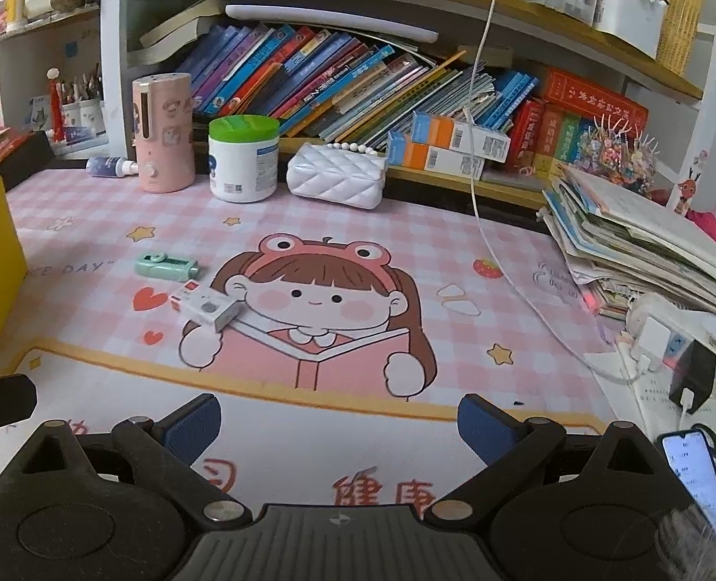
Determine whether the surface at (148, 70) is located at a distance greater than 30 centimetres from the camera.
Yes
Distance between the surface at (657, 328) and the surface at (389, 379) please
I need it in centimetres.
30.6 centimetres
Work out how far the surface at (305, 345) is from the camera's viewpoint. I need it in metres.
0.312 metres
